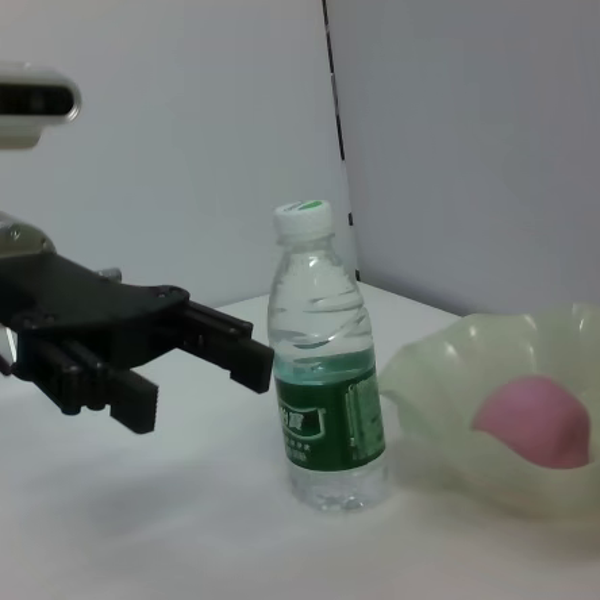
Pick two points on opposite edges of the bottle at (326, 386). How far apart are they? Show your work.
Actual size ≈ 17.6 cm
Opposite edges: (302, 203), (343, 507)
Size in the image = √((343 - 302)² + (507 - 203)²) = 307 px
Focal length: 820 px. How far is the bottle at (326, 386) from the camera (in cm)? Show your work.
Distance = focal length · actual size / size in the image = 820 · 17.6 / 307 = 47.0 cm
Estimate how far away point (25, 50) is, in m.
0.803
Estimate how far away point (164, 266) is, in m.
0.895
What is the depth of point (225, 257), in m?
0.913
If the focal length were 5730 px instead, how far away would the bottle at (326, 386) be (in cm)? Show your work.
Distance = focal length · actual size / size in the image = 5730 · 17.6 / 307 = 328.5 cm
